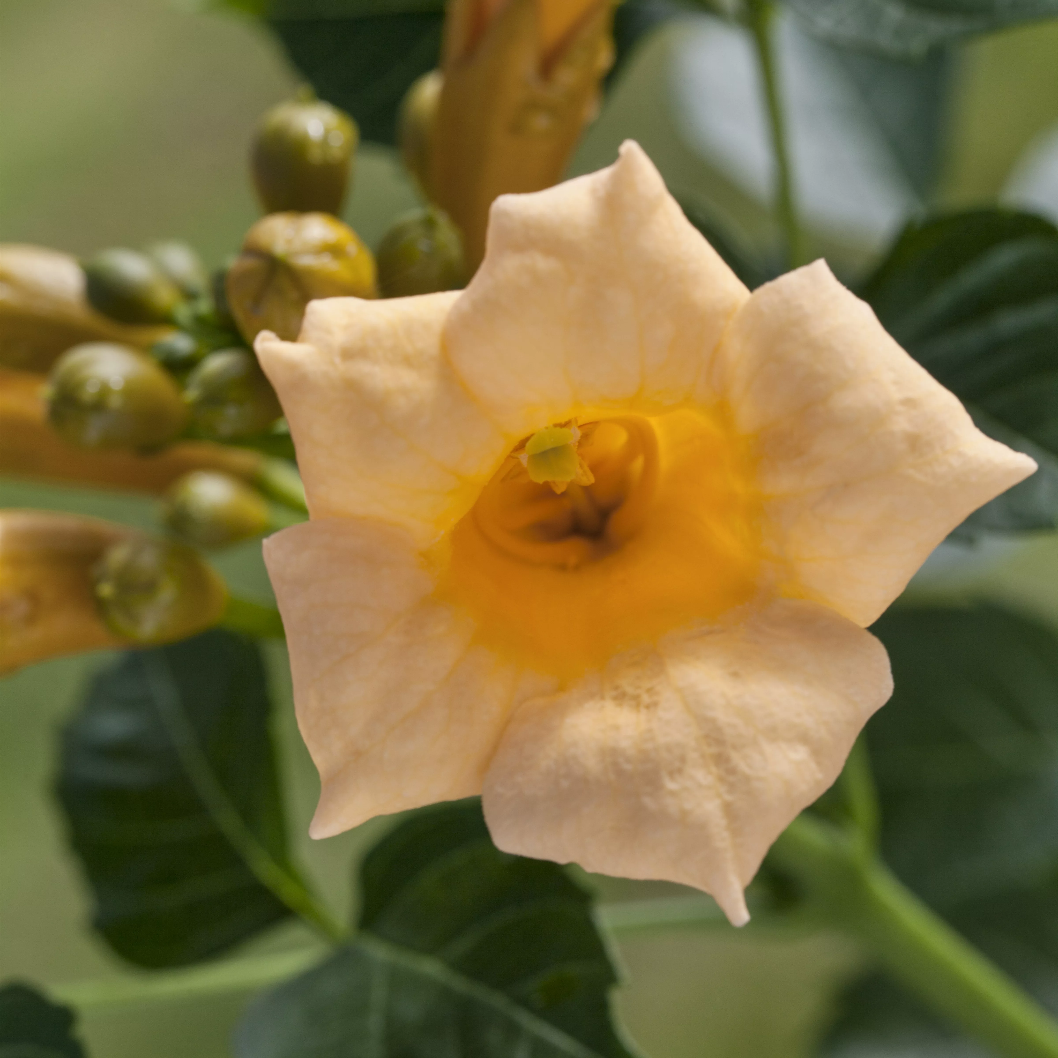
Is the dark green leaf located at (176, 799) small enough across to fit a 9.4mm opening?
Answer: no
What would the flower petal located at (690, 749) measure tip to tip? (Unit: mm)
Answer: 28mm
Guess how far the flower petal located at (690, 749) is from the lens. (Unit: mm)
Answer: 116mm
